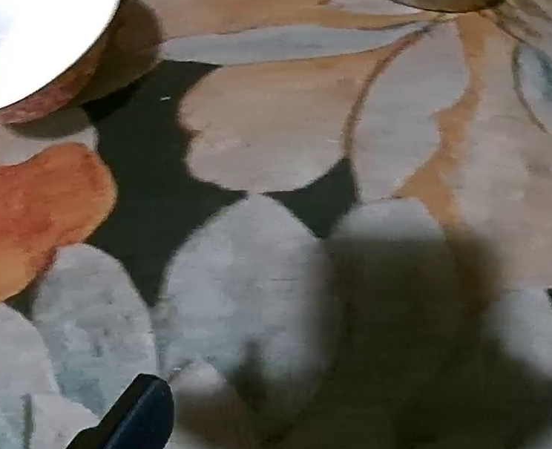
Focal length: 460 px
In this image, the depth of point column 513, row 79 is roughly 25 centimeters.
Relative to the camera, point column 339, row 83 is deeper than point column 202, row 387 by 6 centimeters.
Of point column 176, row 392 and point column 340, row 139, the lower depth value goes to point column 176, row 392.
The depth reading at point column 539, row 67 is 25 centimeters.
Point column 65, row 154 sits 23 centimeters from the camera.
